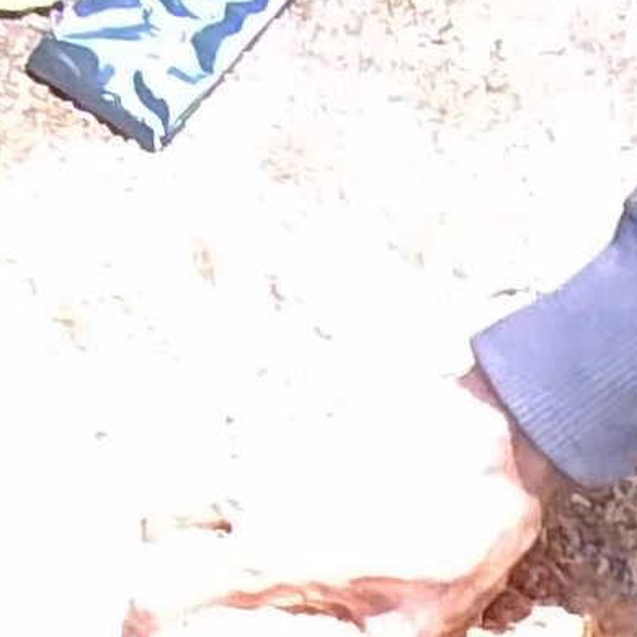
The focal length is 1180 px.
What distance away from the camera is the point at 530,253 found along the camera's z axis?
49.7 centimetres

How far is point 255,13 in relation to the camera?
1.712 ft

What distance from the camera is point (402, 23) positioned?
531 millimetres

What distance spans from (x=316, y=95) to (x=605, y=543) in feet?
0.725

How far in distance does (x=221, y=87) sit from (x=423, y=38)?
9.6 centimetres

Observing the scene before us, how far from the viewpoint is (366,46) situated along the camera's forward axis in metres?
0.526

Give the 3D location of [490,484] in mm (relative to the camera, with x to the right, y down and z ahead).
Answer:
(53, 50, 370)

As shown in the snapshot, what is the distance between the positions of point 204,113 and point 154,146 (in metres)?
0.026

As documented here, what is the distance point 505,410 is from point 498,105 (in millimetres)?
201

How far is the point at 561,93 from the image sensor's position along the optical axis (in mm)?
523

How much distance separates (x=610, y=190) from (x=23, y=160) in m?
0.252

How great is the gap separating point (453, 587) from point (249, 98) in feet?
0.774

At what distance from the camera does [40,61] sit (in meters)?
0.513

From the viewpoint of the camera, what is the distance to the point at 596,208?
502mm

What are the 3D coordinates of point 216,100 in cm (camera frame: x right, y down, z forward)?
(-4.5, -9.6, 51.0)

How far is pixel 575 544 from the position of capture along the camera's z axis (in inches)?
18.15

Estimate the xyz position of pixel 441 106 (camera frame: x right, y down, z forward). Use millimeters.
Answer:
(55, -95, 522)

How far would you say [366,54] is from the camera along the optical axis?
1.720 feet
